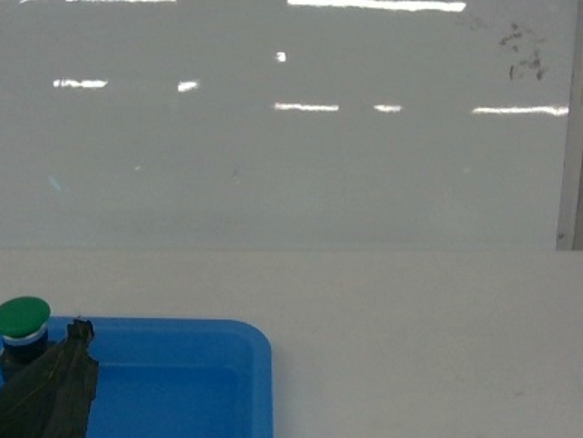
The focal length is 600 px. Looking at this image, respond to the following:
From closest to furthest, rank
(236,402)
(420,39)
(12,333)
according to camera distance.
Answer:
(12,333), (236,402), (420,39)

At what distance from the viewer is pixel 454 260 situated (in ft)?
2.056

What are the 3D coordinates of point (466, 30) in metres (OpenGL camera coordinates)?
(0.177, 0.190, -0.612)

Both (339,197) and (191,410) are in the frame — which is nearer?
(191,410)

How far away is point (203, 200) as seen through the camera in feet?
2.052

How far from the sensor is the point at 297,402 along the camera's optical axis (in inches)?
17.42

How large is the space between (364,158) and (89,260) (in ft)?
0.976

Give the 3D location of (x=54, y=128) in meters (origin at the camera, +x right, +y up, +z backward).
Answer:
(-0.236, 0.090, -0.598)

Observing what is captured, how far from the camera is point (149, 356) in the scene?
0.461 m

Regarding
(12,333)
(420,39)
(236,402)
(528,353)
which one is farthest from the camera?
(420,39)

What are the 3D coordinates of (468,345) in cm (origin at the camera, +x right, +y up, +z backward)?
(14.9, -10.8, -51.0)

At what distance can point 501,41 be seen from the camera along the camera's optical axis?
0.618 m

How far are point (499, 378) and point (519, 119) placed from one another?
290 millimetres

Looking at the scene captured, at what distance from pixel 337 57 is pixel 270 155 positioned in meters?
0.119

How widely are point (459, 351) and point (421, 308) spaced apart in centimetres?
6.0

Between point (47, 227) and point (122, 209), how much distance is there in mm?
81

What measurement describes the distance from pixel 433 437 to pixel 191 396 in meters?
0.176

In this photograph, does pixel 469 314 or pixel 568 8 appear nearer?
pixel 469 314

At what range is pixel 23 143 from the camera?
0.600m

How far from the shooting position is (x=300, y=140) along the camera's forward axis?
2.029 feet

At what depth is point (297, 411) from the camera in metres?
0.435

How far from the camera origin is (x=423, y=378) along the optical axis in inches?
18.67

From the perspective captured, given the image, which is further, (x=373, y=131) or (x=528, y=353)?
(x=373, y=131)
